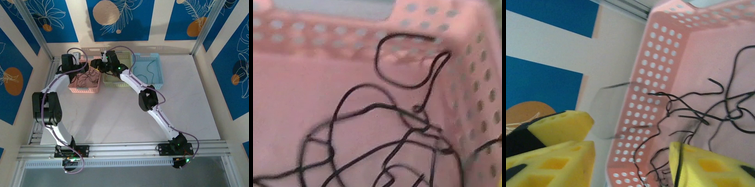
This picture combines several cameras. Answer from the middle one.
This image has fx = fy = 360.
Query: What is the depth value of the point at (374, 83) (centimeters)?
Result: 28.6 centimeters, roughly.
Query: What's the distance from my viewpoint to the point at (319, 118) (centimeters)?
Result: Roughly 26.4 centimeters.
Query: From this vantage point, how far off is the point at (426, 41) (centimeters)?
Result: I'd estimate 27.8 centimeters.
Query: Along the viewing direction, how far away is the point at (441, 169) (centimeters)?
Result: Close to 26.6 centimeters.
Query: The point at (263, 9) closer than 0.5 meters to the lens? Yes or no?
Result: yes
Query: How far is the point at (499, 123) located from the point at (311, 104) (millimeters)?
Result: Just about 132 millimeters.
